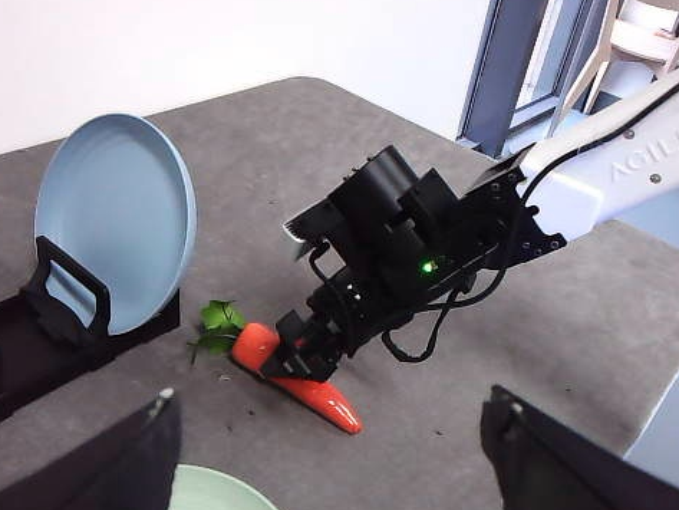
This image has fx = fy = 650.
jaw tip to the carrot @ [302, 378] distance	0.438 m
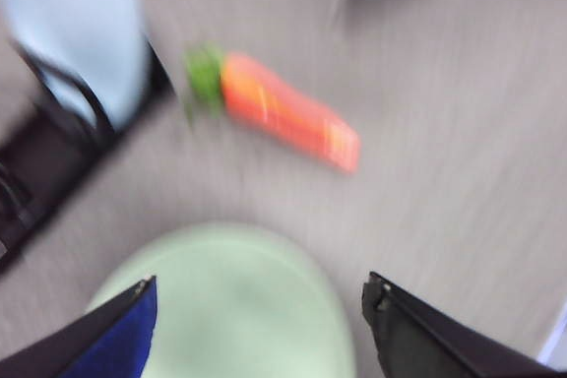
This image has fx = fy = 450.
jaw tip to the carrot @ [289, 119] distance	0.277 m
